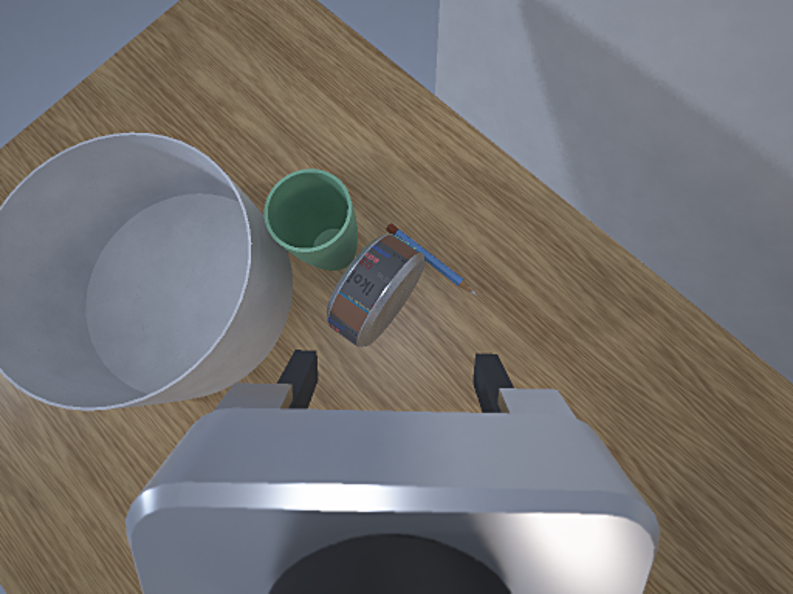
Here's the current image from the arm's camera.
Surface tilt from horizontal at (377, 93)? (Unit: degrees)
0 degrees
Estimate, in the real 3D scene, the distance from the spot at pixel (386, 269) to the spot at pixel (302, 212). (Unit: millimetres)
102 mm
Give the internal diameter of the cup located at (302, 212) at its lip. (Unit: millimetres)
56 mm
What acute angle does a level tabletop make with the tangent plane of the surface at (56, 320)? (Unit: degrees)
89 degrees
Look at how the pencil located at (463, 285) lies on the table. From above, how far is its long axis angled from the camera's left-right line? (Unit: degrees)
40 degrees
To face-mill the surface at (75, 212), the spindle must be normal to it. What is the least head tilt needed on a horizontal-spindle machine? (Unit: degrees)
1 degree
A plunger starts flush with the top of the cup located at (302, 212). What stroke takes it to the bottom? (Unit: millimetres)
82 mm
